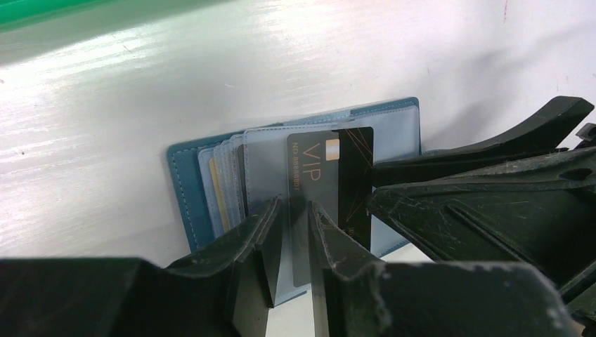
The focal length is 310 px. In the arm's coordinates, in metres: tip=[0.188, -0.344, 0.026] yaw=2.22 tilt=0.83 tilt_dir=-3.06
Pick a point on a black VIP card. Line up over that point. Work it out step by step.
Black VIP card: pixel (329, 154)
Where the gripper would land: (284, 200)
Error right in the image ≈ 0.026 m
Error up in the image ≈ 0.022 m
Image right, in the arm's axes = (cos(yaw), sin(yaw)) = (cos(2.22), sin(2.22)) = (-0.605, 0.797)
Image up, in the arm's axes = (-sin(yaw), cos(yaw)) = (-0.797, -0.605)
Move = error right × image right + error up × image up = 0.026 × (-0.605, 0.797) + 0.022 × (-0.797, -0.605) = (-0.033, 0.007) m
Goal = tip + move = (0.188, -0.344) + (-0.033, 0.007) = (0.155, -0.337) m
Length of the move = √((-0.033)² + 0.007²) = 0.034 m
Already lined up (within 0.02 m)? 0.034 ≥ 0.02, so no
